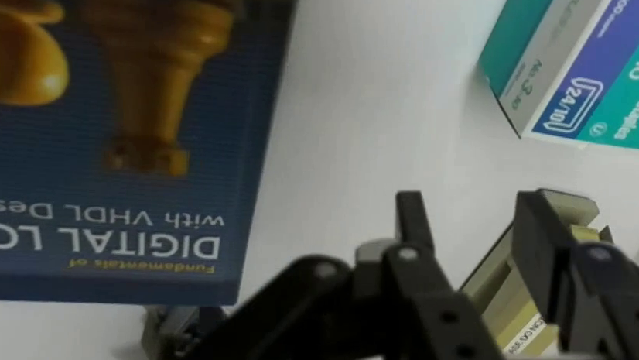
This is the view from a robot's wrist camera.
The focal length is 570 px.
The camera is separated from point 510,307 by 322 millimeters.
Of point 484,135 and point 555,289, the one sitting further away is point 484,135.
Of point 369,179 and point 206,0, the one with the larger depth is point 369,179.
As far as I can tell, point 218,272 is 268 millimeters from the camera.
The estimated distance from point 510,307 to point 206,0 is 241 millimeters.
The estimated distance from point 555,289 to point 301,152 is 168 millimeters.
From point 218,272 to point 484,135 it is 148 millimeters.
